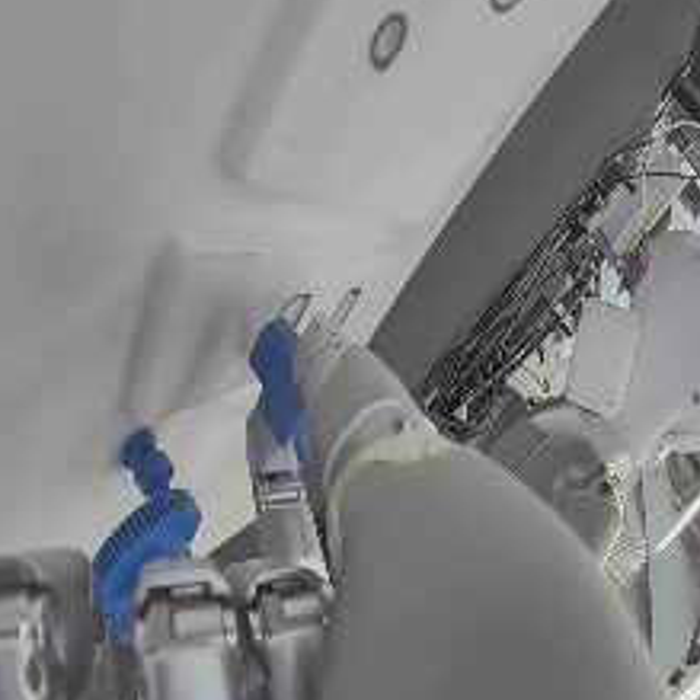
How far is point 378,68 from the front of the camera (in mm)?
108

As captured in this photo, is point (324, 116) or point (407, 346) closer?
point (324, 116)

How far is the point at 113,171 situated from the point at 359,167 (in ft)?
0.24

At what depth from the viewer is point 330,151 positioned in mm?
118

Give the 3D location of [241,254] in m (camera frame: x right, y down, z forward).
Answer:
(-0.029, -0.022, 0.117)

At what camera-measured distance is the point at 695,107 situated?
415 millimetres

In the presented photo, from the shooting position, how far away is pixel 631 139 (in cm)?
48.1

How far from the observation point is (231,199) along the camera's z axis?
0.11 metres

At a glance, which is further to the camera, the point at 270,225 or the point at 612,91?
the point at 612,91

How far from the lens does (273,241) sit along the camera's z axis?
0.13 meters

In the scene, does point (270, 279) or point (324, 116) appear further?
point (270, 279)

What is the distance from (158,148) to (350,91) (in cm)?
4.7

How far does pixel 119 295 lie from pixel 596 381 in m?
0.20

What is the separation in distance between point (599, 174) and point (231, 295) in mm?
537

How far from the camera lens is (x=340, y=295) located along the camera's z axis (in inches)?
7.10

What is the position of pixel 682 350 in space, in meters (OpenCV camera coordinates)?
(0.170, -0.011, 0.186)

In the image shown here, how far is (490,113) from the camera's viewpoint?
165 millimetres

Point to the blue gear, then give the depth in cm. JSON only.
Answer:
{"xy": [142, 544], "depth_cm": 16.3}
